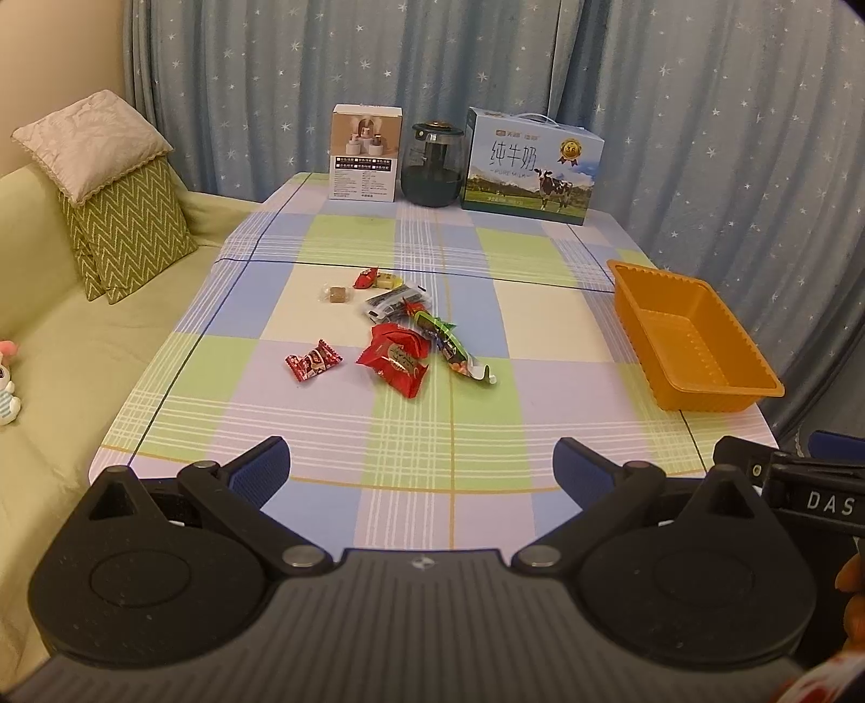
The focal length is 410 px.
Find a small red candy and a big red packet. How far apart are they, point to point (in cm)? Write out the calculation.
Small red candy: pixel (314, 361), depth ≈ 41.0 cm
Big red packet: pixel (398, 360), depth ≈ 40.0 cm
Gap across the image ≈ 8.8 cm
Depth gap = 41.0 - 40.0 = 1.0 cm
Total distance = √(gap across the image² + depth gap²) = √(8.8² + 1.0²) = 8.9 cm
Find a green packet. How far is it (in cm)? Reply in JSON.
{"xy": [452, 346], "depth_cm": 43.3}
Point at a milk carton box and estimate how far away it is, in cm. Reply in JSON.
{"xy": [533, 168], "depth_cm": 74.0}
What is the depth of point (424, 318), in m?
0.453
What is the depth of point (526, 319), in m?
0.530
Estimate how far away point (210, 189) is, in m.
1.294
